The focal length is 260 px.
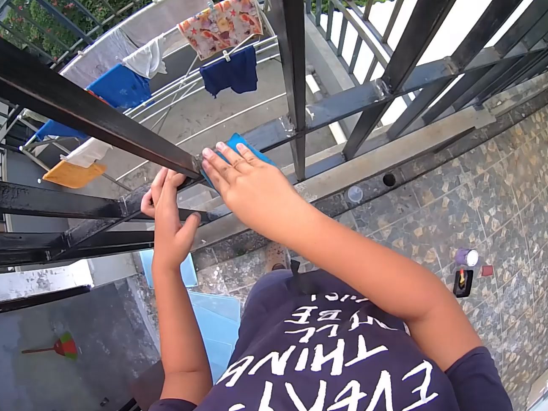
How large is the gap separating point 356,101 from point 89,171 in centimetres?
186.9

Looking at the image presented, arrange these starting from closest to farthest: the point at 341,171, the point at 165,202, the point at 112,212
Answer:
the point at 165,202 < the point at 112,212 < the point at 341,171

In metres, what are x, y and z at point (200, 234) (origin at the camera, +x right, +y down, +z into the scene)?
(-0.294, 0.116, 1.013)

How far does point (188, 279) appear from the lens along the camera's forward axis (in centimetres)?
147.2

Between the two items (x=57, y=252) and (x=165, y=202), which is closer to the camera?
(x=165, y=202)

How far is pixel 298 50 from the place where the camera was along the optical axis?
2417 mm

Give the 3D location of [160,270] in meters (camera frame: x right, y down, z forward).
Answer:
(-0.169, 0.100, 0.357)

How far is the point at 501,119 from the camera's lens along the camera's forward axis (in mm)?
1407

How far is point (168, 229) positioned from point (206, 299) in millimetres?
1333

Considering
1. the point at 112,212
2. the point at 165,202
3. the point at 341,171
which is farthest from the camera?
the point at 341,171

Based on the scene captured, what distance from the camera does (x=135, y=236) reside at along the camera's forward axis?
0.619 meters

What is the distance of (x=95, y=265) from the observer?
1185mm

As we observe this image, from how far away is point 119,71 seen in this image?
1.103 m

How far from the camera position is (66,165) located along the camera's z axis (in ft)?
4.261

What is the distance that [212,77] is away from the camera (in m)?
1.174

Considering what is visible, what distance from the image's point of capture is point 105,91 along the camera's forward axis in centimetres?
118.3

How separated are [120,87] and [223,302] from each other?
1445 mm

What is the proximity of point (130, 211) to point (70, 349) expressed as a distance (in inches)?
106.09

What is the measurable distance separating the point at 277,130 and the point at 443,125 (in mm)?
958

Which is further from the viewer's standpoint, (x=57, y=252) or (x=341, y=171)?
(x=341, y=171)

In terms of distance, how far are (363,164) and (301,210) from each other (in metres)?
0.725

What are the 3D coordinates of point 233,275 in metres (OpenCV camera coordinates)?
(-0.239, 0.417, 1.504)
